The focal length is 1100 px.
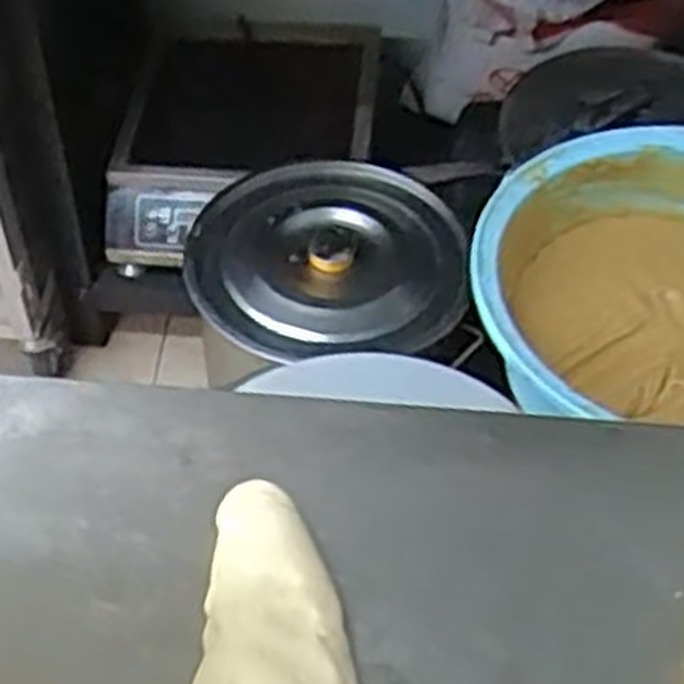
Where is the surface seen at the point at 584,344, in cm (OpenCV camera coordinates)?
(22.5, 0.3, 105.4)

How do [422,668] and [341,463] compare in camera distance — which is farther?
[341,463]

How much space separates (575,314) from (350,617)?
2.244 ft

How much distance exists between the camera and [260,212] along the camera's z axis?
4.269 feet

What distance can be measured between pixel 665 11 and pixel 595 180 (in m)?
0.68

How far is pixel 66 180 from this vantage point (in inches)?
58.83

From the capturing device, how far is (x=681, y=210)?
1.09 metres

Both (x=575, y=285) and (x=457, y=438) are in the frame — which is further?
(x=575, y=285)

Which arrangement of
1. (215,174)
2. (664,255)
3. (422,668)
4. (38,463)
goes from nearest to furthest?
(422,668) → (38,463) → (664,255) → (215,174)

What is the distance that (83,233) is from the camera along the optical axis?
5.045ft

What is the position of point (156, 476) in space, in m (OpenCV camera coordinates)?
(-0.087, 0.063, 0.511)

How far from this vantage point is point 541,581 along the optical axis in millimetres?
480

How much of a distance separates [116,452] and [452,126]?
133.9 cm

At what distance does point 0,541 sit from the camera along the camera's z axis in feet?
1.57

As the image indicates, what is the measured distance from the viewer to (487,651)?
45.8cm

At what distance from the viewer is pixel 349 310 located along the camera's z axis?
3.949ft

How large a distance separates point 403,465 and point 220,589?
116 millimetres

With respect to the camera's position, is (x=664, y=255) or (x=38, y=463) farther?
(x=664, y=255)

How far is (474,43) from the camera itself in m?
1.68

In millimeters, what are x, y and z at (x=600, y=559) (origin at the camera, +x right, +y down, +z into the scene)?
(111, 94, 486)

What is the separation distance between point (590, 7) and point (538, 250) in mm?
648

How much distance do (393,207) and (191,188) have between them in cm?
32.8

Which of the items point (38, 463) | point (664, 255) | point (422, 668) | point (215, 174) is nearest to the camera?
point (422, 668)
